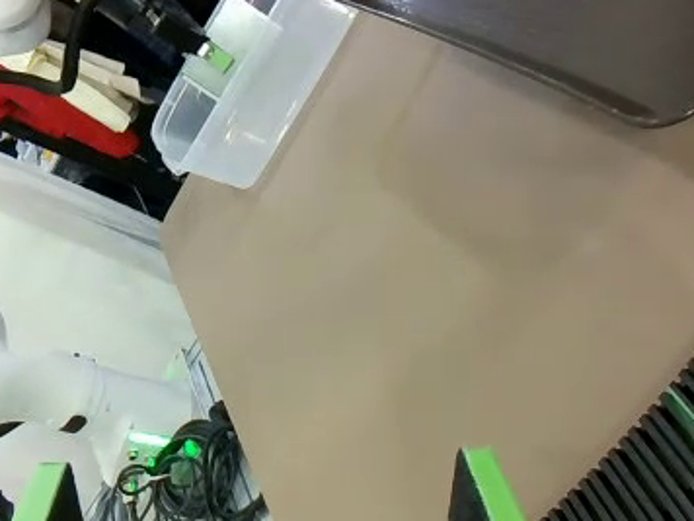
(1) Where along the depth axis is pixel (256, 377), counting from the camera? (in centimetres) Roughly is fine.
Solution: About 68cm
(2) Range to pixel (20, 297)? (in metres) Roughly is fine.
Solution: About 1.93m
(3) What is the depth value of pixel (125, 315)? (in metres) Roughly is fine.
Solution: About 2.13m
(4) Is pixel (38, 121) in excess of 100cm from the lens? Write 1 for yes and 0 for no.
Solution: 1
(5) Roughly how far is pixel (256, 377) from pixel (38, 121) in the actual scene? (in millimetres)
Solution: About 1710mm
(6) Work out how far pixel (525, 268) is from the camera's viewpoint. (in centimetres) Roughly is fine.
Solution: About 47cm
